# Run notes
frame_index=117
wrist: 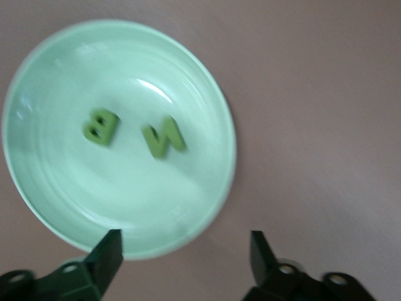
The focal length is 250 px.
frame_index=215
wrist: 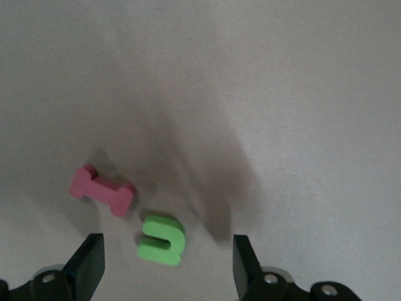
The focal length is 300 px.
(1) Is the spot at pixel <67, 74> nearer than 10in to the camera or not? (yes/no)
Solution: Yes
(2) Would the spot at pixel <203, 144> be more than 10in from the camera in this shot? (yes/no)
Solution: No
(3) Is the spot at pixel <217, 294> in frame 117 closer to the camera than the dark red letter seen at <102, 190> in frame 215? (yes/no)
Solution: No
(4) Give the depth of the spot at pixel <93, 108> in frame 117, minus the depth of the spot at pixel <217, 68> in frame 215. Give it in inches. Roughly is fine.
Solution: 3in
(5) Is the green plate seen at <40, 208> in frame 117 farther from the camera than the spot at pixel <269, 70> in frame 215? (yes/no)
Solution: Yes
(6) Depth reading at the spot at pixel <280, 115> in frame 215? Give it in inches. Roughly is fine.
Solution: ~6in
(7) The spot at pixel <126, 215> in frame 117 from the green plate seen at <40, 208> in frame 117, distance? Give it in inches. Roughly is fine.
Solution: ~3in
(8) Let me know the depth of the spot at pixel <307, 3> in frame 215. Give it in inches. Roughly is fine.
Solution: ~5in
